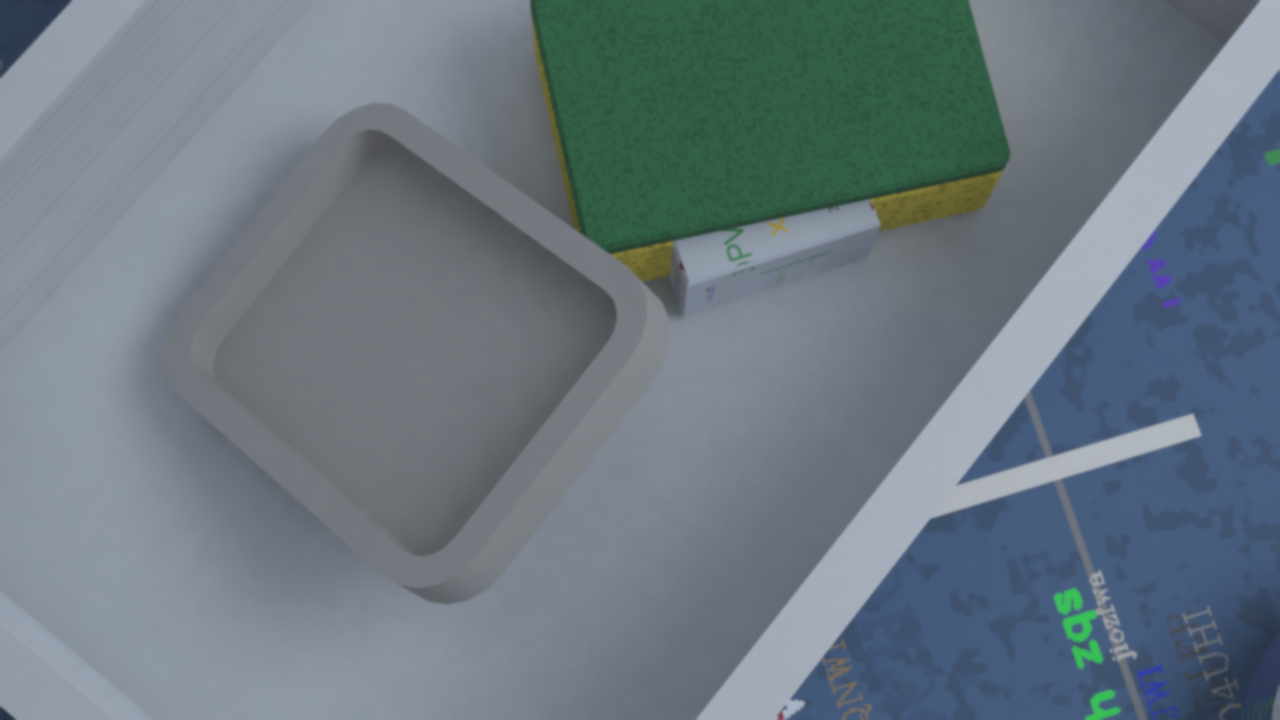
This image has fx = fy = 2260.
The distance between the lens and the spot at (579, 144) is 49.1cm.
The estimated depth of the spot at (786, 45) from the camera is 49.7cm.
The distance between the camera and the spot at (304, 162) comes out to 50.7cm.
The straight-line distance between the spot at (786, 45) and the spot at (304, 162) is 11.1cm.
